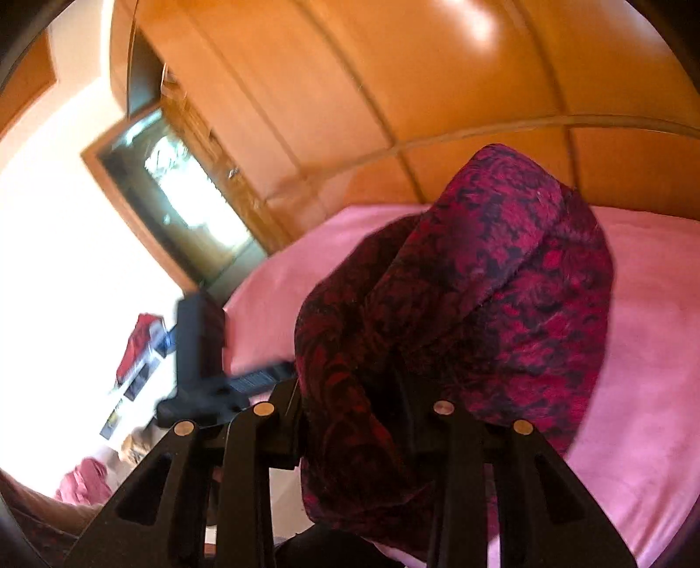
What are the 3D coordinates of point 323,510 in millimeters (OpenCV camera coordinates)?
(-10, 83, 76)

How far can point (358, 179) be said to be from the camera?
0.687 meters

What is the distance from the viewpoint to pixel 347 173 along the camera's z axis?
0.691 metres

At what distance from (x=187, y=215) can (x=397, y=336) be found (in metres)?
2.961

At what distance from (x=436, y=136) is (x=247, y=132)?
64.5 cm

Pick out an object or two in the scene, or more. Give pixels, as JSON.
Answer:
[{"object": "pink cover", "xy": [648, 350]}]

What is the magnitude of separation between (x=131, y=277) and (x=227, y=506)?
2512 mm

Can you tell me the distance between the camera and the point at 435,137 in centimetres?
47.5

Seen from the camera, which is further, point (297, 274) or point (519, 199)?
point (297, 274)

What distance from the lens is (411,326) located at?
0.127 m

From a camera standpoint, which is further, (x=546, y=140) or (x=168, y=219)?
(x=168, y=219)

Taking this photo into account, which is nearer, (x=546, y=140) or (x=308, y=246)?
(x=546, y=140)

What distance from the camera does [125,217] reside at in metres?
1.510

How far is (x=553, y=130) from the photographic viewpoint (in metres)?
0.307

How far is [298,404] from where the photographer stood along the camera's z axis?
91mm

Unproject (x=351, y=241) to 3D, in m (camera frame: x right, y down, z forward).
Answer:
(0.002, -0.119, 0.671)

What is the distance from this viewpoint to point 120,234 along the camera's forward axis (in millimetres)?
1559

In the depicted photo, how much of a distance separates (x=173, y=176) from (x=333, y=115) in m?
2.466
